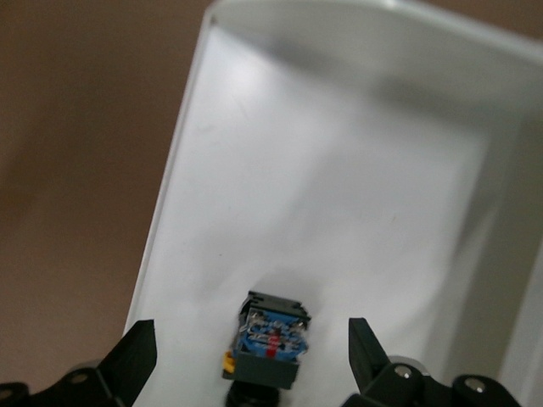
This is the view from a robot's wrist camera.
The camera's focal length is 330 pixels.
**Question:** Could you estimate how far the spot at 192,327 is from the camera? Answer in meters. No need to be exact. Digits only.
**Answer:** 0.22

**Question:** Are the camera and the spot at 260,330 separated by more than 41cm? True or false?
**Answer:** False.

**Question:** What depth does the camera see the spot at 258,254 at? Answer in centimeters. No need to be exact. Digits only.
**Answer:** 22

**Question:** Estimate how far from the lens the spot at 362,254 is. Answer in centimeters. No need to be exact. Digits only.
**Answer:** 23

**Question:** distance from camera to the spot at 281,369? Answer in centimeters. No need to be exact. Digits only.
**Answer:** 17

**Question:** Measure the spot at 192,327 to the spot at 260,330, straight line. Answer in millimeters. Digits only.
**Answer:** 67

